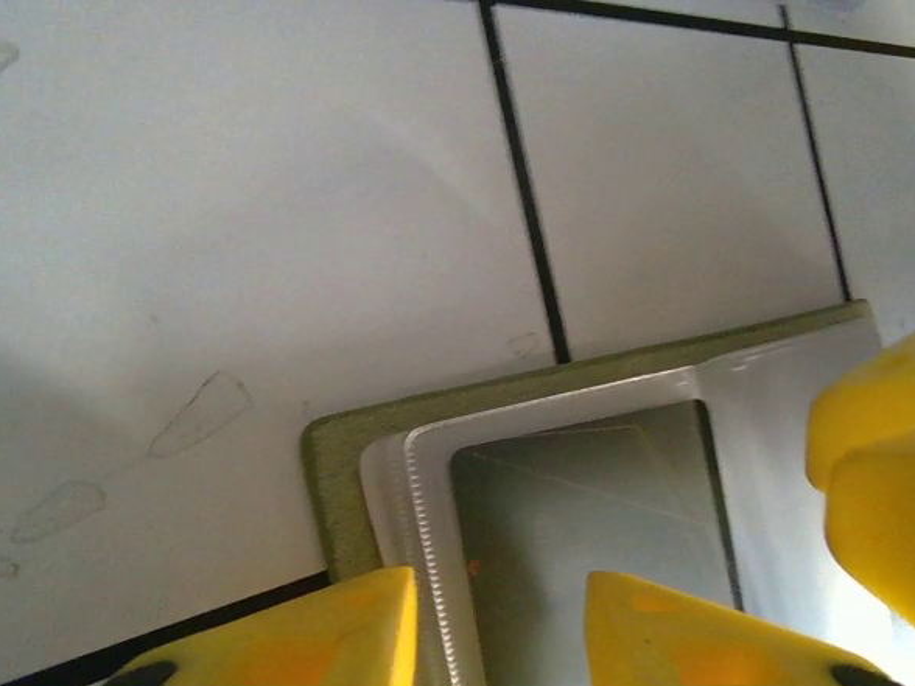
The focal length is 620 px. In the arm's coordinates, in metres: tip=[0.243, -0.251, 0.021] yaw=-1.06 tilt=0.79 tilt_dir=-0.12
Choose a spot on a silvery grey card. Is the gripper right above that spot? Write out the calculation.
Silvery grey card: at (602, 514)
Spot straight below the gripper: (473, 591)
Offset right in the image ~ 0.025 m
Offset up in the image ~ 0.011 m
Image right, in the arm's axes = (cos(yaw), sin(yaw)) = (cos(-1.06), sin(-1.06)) = (0.489, -0.872)
Image up, in the arm's axes = (-sin(yaw), cos(yaw)) = (0.872, 0.489)
Move = offset right * image right + offset up * image up = 0.025 * (0.489, -0.872) + 0.011 * (0.872, 0.489) = (0.022, -0.016) m
New position = tip + move = (0.243, -0.251) + (0.022, -0.016) = (0.265, -0.267) m
Length of the move = sqrt(0.022**2 + (-0.016)**2) = 0.027 m
Lined up (within 0.02 m)? 0.027 >= 0.02, so no
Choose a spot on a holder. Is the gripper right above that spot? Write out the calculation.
Holder: at (336, 490)
Spot straight below the gripper: (473, 591)
Offset right in the image ~ -0.023 m
Offset up in the image ~ 0.016 m
Image right, in the arm's axes = (cos(yaw), sin(yaw)) = (cos(-1.06), sin(-1.06)) = (0.489, -0.872)
Image up, in the arm's axes = (-sin(yaw), cos(yaw)) = (0.872, 0.489)
Move = offset right * image right + offset up * image up = -0.023 * (0.489, -0.872) + 0.016 * (0.872, 0.489) = (0.003, 0.028) m
New position = tip + move = (0.243, -0.251) + (0.003, 0.028) = (0.246, -0.223) m
Length of the move = sqrt(0.003**2 + 0.028**2) = 0.028 m
Lined up (within 0.02 m)? 0.028 >= 0.02, so no
